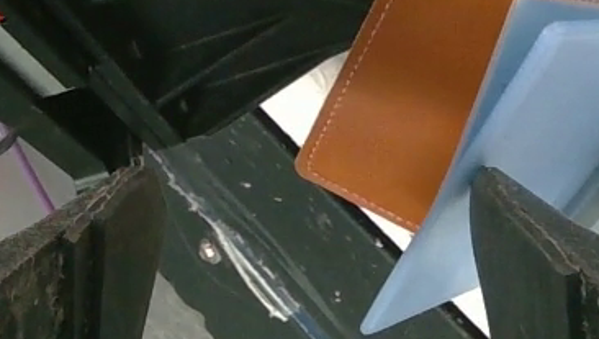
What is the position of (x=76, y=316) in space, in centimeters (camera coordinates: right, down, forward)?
(-3.2, 2.1, 10.5)

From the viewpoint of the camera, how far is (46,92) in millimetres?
163

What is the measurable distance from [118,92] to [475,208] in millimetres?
94

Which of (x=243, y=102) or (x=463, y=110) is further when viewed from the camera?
(x=243, y=102)

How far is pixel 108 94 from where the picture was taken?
7.02 inches

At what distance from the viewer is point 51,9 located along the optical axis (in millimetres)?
150

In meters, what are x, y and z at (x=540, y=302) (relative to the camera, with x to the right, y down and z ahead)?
(0.033, 0.018, 0.096)

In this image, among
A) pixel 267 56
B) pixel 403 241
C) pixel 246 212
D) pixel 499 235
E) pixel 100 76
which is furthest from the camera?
pixel 246 212

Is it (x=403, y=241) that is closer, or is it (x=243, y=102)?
(x=243, y=102)

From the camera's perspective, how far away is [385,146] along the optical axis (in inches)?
7.76

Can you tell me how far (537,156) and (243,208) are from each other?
0.582 ft

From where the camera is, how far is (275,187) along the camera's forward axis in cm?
29.3

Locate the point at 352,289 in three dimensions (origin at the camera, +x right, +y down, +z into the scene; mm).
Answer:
(21, 45, 281)

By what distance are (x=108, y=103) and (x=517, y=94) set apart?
4.04 inches

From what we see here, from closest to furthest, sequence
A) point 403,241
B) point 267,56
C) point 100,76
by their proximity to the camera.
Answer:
point 100,76
point 267,56
point 403,241

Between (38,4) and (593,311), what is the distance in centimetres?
12.1

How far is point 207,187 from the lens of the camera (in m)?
0.325

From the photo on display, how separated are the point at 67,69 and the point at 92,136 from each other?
31 millimetres

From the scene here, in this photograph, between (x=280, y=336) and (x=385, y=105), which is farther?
(x=280, y=336)

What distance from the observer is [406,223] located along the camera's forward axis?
210mm

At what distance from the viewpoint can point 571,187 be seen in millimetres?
180

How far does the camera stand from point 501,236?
0.118 m

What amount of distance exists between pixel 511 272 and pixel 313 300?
191 millimetres
